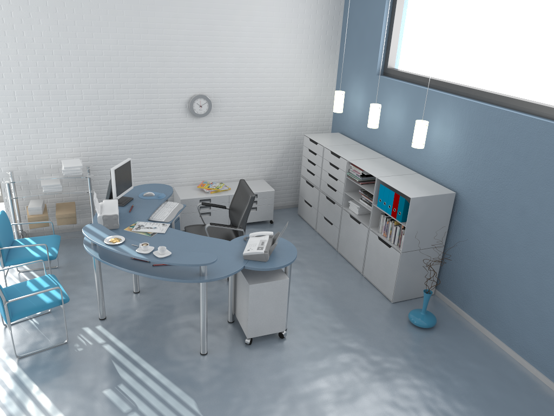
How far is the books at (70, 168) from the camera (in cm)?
535.2
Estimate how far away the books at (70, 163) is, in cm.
534.7
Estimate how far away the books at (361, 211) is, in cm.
549.6
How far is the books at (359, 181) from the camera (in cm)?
534.9
